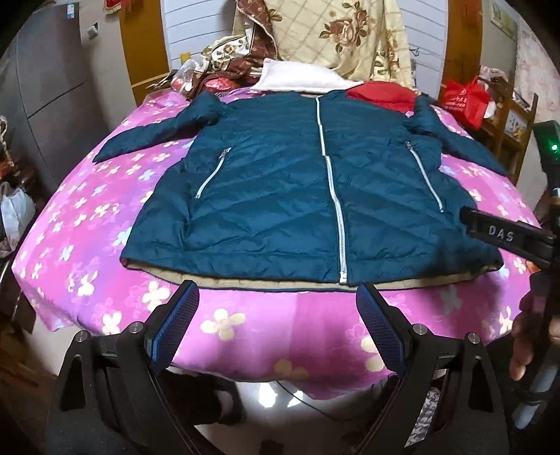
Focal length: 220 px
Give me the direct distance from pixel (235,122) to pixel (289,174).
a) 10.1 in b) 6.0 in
a
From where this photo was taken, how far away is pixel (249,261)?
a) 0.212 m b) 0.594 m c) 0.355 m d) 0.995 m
a
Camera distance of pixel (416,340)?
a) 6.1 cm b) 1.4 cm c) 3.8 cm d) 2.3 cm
a
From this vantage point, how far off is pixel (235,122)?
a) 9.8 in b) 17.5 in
b
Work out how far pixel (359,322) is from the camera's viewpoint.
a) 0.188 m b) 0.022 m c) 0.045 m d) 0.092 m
a
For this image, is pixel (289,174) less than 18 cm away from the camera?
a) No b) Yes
a
